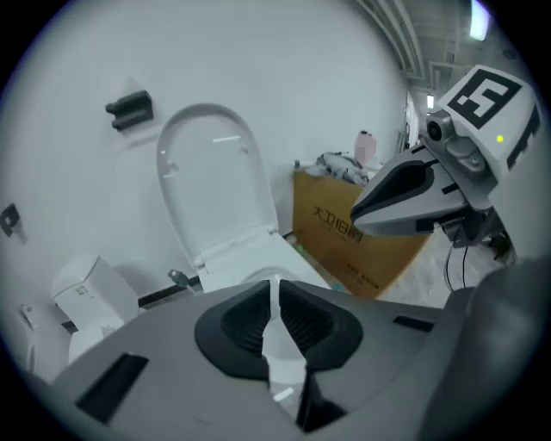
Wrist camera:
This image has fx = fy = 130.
Point (294,119) is at a depth of 64.7 cm.
Of point (382,191) and point (203,110), the lower depth value goes to point (382,191).
Of point (236,152) and point (368,156), nearest the camera position is point (236,152).
